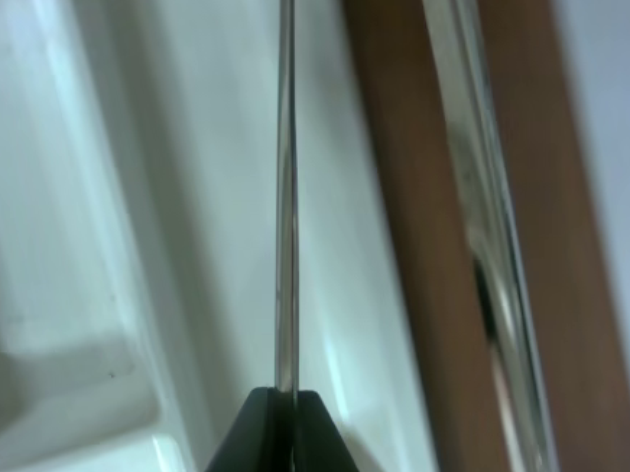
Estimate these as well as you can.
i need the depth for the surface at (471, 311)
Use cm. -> 31.1
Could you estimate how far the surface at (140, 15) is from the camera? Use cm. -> 24.1
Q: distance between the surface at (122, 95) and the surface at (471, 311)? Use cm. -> 24.7
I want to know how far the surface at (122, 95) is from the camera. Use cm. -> 23.7
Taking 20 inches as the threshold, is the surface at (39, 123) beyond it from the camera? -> No.
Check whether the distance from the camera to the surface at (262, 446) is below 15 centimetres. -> Yes.
